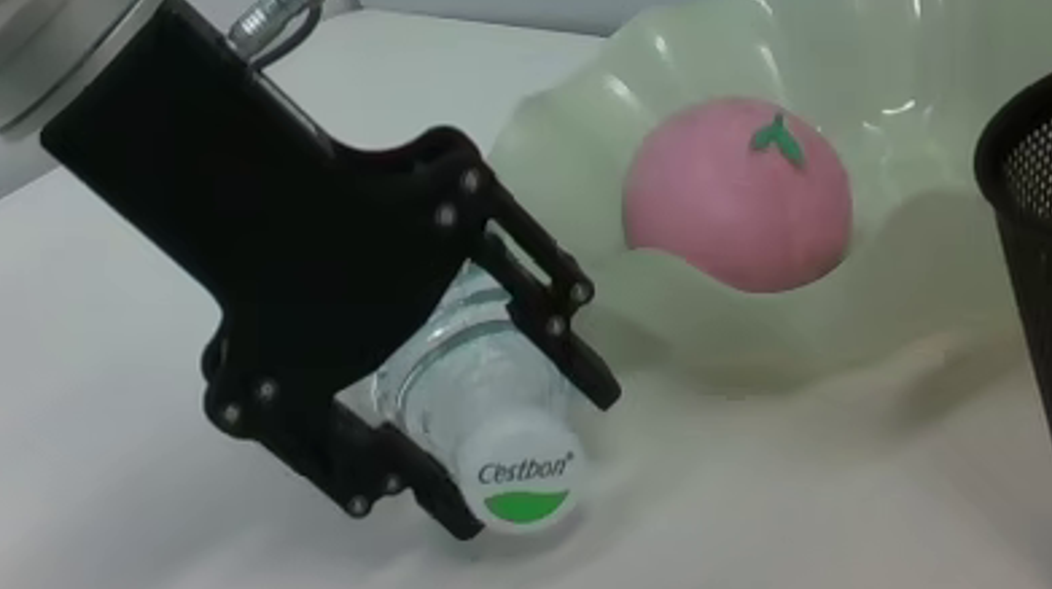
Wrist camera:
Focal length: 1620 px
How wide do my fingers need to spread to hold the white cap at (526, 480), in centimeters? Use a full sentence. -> The breadth of the white cap at (526, 480) is about 3.0 cm.
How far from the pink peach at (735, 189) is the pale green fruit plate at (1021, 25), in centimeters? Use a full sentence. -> As the crow flies, the pale green fruit plate at (1021, 25) to the pink peach at (735, 189) is 13.0 cm.
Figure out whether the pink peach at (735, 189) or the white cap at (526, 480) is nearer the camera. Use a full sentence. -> For the white cap at (526, 480) versus the pink peach at (735, 189), closer to the camera is the white cap.
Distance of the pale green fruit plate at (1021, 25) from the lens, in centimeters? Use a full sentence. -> The pale green fruit plate at (1021, 25) sits 52.2 cm from the camera.
